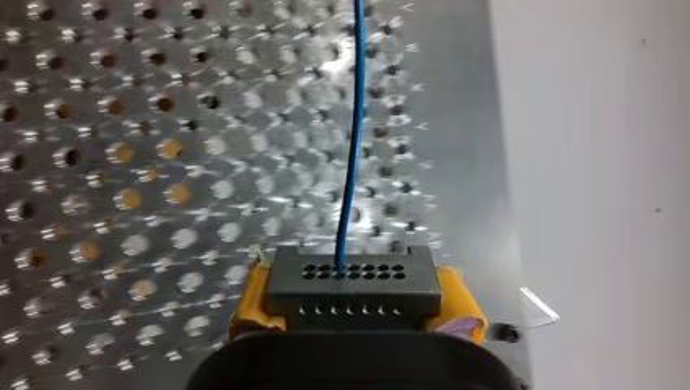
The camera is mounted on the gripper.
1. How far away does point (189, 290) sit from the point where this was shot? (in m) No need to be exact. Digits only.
0.22
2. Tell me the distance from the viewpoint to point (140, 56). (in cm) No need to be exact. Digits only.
21
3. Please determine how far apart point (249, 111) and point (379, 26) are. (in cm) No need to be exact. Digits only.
8
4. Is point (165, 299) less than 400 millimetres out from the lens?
yes
